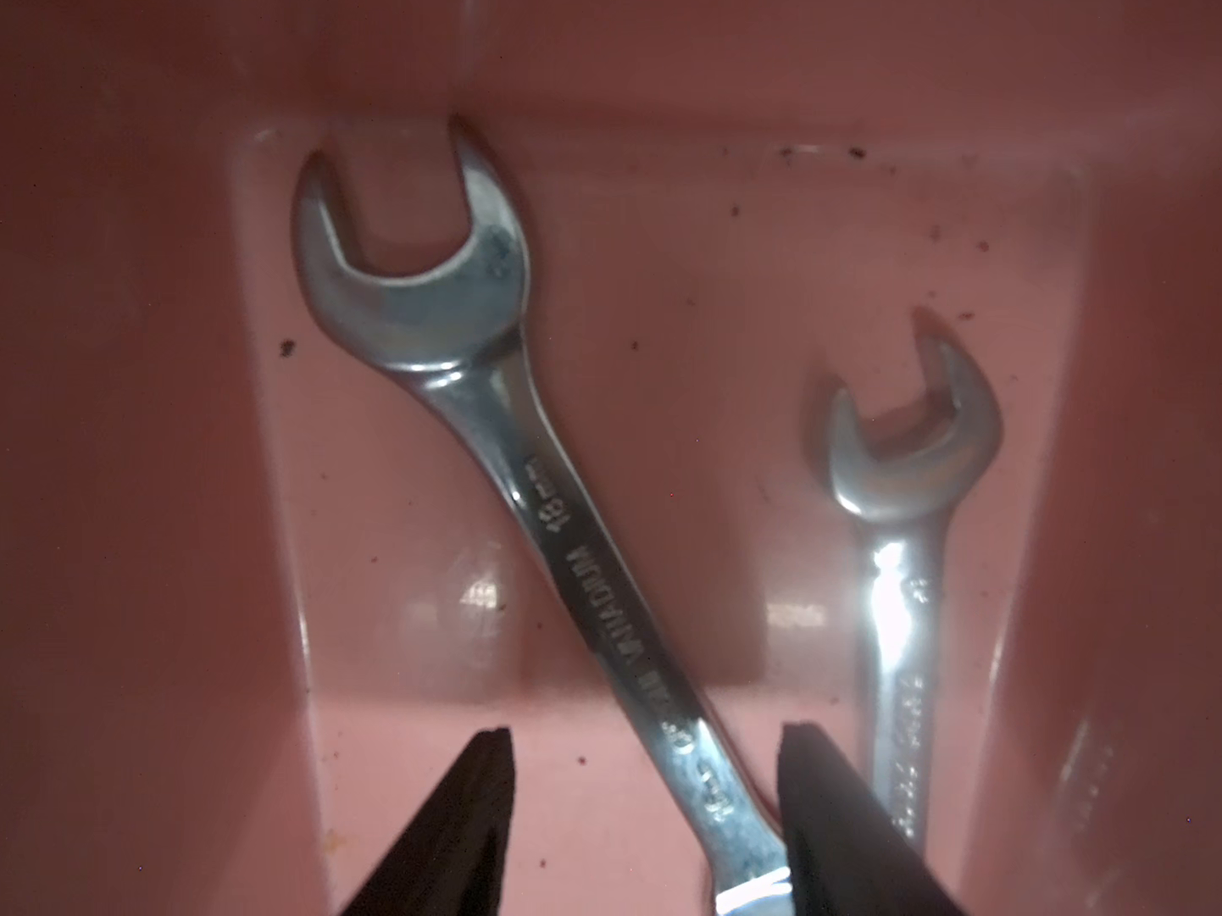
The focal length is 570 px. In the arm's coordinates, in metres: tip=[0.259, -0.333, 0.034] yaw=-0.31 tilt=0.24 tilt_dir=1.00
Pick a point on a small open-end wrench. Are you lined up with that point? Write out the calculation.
Small open-end wrench: at (435, 328)
Going straight down, the gripper lands at: (651, 679)
Offset right in the picture ~ -0.035 m
Offset up in the picture ~ 0.062 m
Picture right, in the arm's axes = (cos(yaw), sin(yaw)) = (cos(-0.31), sin(-0.31)) = (0.952, -0.305)
Picture up, in the arm's axes = (-sin(yaw), cos(yaw)) = (0.305, 0.952)
Move = offset right * picture right + offset up * picture up = -0.035 * (0.952, -0.305) + 0.062 * (0.305, 0.952) = (-0.014, 0.070) m
Target = tip + move = (0.259, -0.333) + (-0.014, 0.070) = (0.245, -0.263) m
Distance to move = sqrt((-0.014)**2 + 0.070**2) = 0.071 m
Lined up (within 0.02 m)? 0.071 >= 0.02, so no
